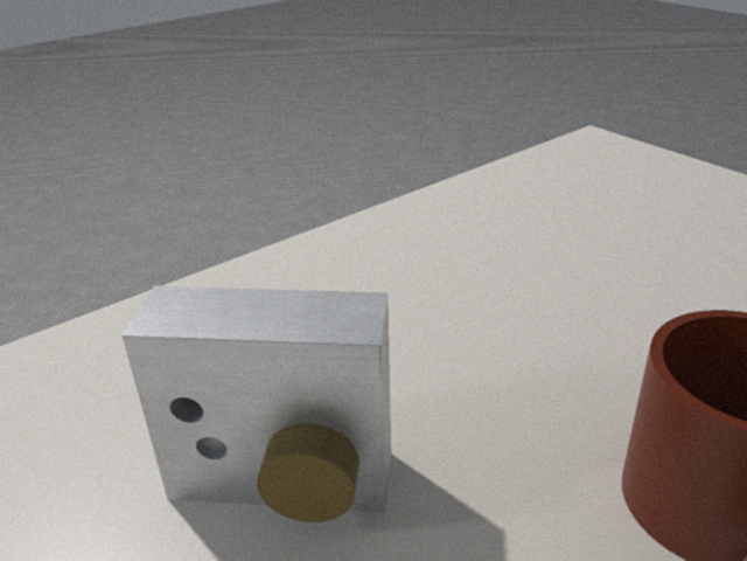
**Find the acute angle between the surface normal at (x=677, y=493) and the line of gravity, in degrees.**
89

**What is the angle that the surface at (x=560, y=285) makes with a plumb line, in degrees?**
90

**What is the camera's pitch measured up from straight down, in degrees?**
57

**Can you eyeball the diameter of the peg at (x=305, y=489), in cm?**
4.1

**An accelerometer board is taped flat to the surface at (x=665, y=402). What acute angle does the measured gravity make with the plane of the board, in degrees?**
0

